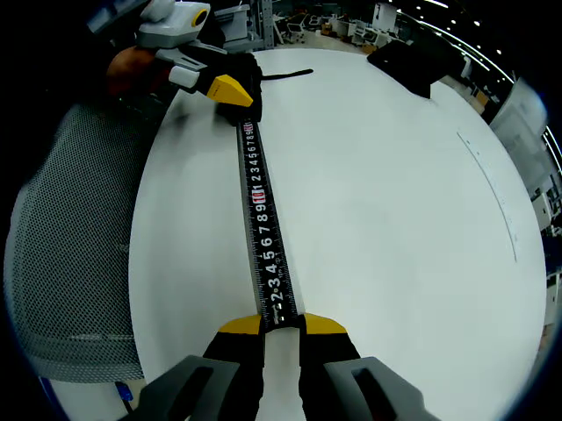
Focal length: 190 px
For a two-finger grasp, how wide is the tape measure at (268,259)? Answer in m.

Around 0.025 metres, I'd say.

